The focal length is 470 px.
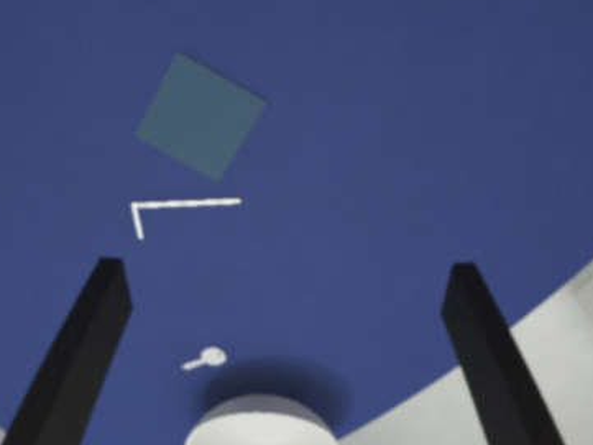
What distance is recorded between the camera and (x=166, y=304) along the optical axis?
0.39 meters

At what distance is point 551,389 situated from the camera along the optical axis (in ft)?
4.70

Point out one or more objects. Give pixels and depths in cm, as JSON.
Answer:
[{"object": "tile", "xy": [199, 117], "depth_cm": 30.7}, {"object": "hex key", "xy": [174, 202], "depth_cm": 33.7}]

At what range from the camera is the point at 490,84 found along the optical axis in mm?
302

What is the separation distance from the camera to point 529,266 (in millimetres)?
380

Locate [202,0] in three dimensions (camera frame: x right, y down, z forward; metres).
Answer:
(-0.060, -0.139, 0.272)

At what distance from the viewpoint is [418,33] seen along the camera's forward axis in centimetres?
28.5

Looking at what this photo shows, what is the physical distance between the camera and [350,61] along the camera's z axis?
294 mm

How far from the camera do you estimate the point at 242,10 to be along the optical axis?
27.6 cm

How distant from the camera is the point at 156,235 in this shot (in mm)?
354

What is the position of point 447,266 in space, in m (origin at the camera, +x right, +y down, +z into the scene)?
(0.123, 0.038, 0.375)
